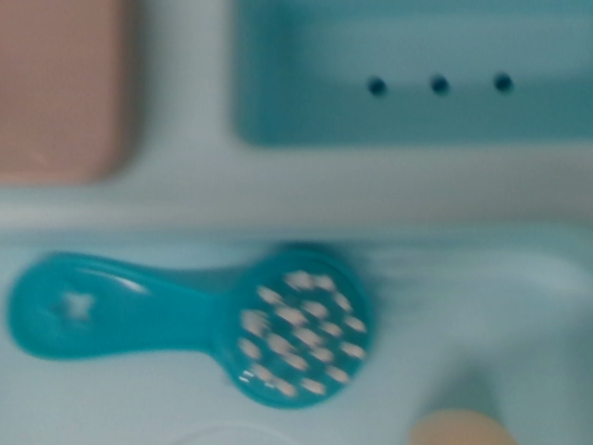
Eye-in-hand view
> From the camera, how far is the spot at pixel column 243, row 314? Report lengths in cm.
About 21.2 cm.
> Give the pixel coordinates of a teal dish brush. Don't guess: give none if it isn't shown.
column 200, row 326
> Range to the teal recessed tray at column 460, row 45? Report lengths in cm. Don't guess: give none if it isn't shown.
About 21.0 cm.
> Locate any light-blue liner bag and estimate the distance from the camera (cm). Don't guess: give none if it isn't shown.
none
